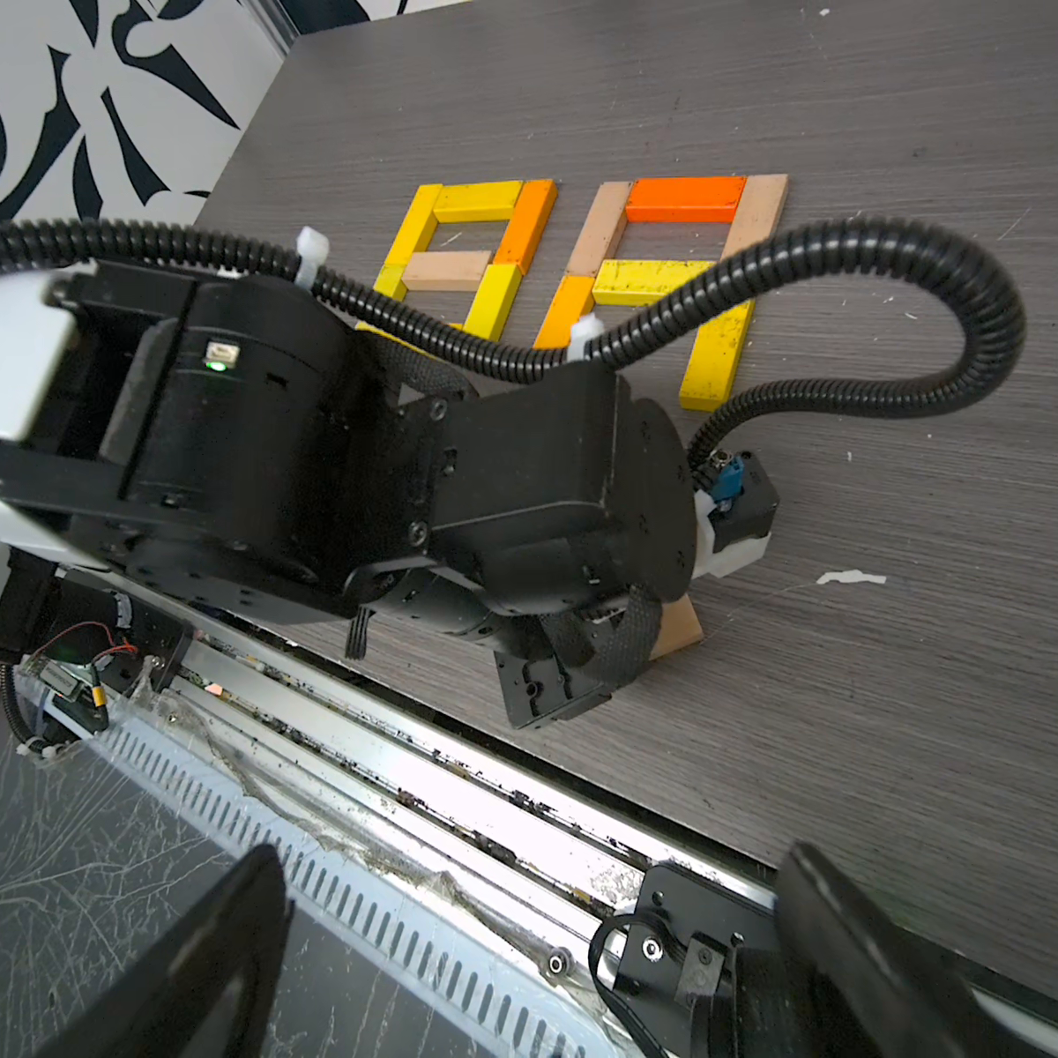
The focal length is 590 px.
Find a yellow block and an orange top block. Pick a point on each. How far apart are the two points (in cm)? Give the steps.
Yellow block: at (469, 204), depth ≈ 54.5 cm
Orange top block: at (681, 200), depth ≈ 45.0 cm
Gap in the image plane ≈ 18.0 cm
Depth gap = 54.5 − 45.0 = 9.5 cm
Total distance = √(gap in the image plane² + depth gap²) = √(18.0² + 9.5²) = 20.4 cm
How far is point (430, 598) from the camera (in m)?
0.191
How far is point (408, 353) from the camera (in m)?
0.198
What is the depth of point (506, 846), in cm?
36.1
